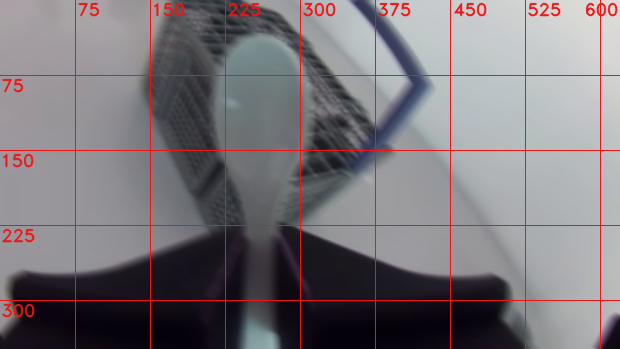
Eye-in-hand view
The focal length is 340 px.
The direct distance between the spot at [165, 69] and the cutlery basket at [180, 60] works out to 3.2 cm.
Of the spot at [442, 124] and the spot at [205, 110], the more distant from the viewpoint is the spot at [442, 124].
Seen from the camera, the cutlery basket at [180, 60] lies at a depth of 27.1 cm.
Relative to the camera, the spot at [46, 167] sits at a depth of 22.5 cm.
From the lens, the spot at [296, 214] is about 29.1 cm away.
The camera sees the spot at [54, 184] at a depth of 22.2 cm.
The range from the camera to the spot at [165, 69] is 29.2 cm.
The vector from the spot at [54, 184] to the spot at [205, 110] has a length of 14.7 cm.
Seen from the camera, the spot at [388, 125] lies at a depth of 23.4 cm.
